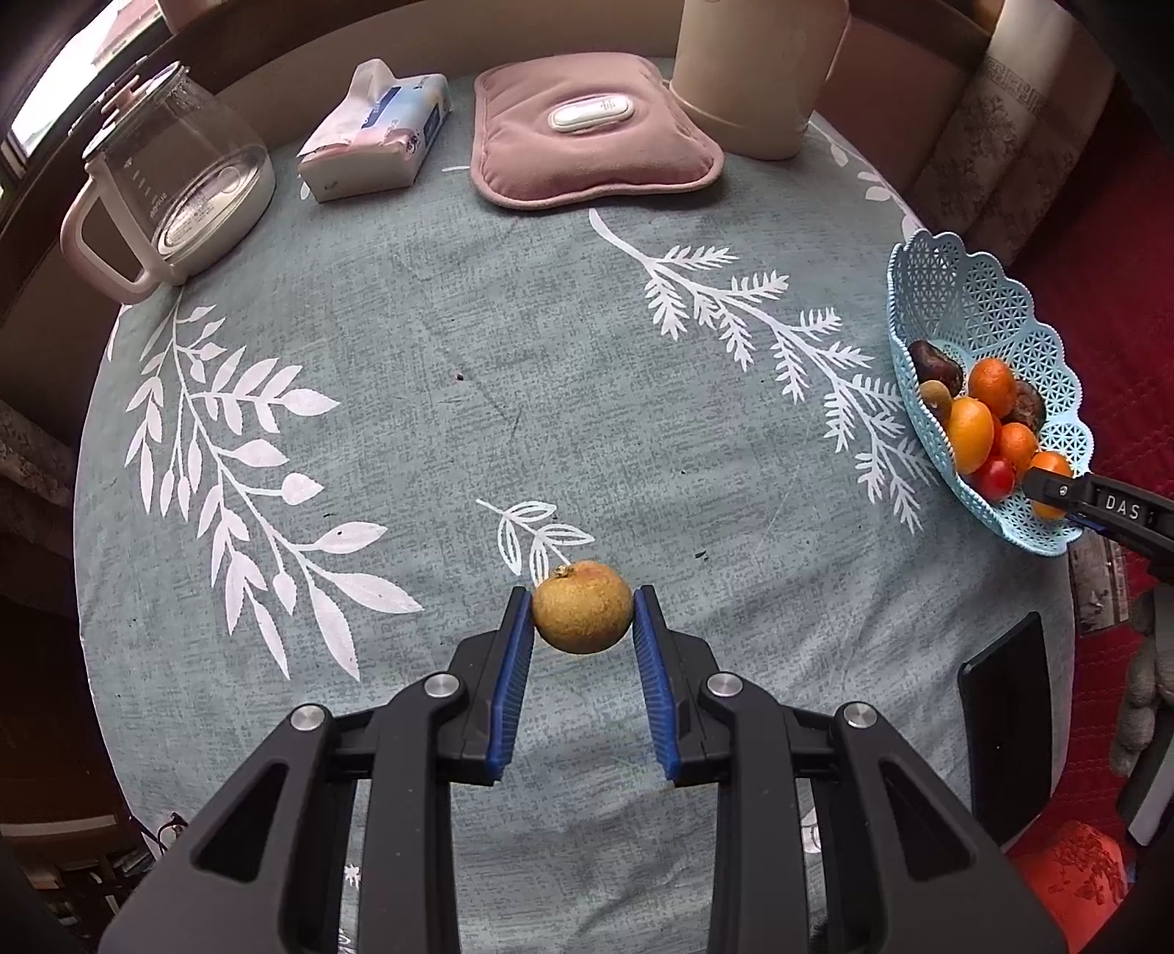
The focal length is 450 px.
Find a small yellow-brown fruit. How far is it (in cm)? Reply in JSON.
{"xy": [581, 606], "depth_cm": 10.5}
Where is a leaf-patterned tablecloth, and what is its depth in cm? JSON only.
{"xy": [411, 412], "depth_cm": 21.9}
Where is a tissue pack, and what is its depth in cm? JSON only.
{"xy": [378, 129], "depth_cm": 22.5}
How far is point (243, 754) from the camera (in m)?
0.165
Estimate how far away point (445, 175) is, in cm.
26.7
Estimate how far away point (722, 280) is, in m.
0.236
